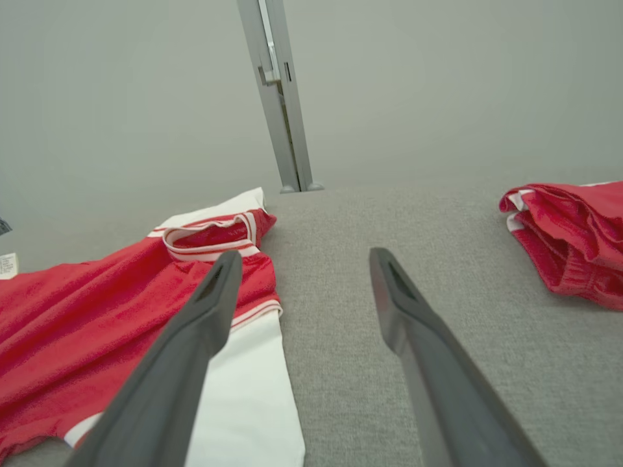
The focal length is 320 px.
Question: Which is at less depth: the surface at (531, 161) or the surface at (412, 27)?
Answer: The surface at (412, 27)

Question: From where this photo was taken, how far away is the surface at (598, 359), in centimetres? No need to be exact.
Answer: Approximately 20 cm

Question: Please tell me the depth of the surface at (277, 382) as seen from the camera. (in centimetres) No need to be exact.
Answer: Approximately 21 cm

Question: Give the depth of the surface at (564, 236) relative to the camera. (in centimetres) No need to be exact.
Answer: Approximately 22 cm

